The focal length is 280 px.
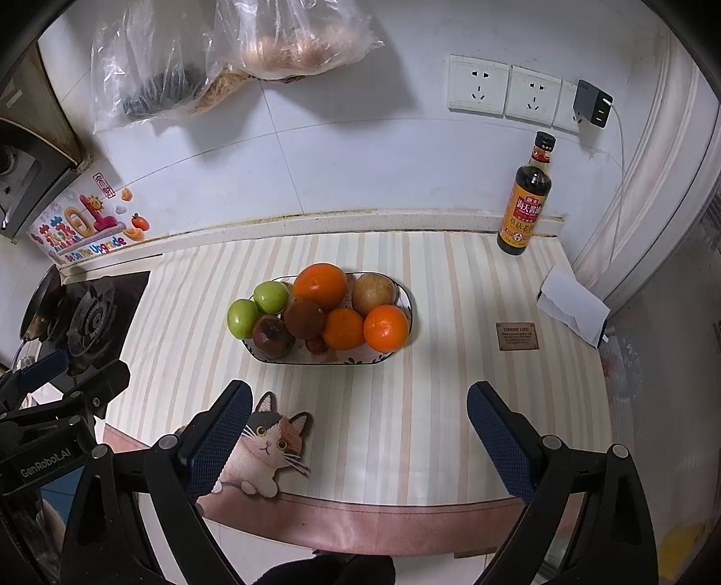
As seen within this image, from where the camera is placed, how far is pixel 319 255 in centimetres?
53.1

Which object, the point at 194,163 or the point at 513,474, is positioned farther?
the point at 194,163

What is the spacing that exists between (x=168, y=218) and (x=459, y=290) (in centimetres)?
65.5

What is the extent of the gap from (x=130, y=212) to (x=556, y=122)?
0.91m

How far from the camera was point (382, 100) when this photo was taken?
319mm

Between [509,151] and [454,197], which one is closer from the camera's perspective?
[509,151]

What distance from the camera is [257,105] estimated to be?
1.054ft

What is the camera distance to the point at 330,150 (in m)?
0.40

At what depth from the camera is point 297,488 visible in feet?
1.06

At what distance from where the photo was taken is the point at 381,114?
341 mm

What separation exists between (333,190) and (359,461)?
449 millimetres

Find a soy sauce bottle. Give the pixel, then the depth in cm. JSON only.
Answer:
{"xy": [525, 202], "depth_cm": 37.7}

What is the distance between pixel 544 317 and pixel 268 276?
51.7 centimetres

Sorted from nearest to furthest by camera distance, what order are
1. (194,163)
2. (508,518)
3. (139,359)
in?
1. (508,518)
2. (194,163)
3. (139,359)

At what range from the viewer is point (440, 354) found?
1.329 feet

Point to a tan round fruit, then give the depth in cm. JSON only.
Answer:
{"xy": [373, 293], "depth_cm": 39.3}

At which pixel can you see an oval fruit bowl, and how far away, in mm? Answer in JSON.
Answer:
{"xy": [360, 360], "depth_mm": 391}

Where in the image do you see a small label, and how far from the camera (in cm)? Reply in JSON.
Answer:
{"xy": [516, 335], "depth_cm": 40.2}

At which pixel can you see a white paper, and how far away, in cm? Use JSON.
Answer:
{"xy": [572, 306], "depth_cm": 38.7}

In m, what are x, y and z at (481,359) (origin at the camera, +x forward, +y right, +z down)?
(0.391, 0.187, 0.082)

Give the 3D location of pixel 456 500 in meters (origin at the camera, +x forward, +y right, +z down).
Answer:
(0.292, 0.131, 0.263)

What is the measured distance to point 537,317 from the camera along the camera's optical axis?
411 millimetres
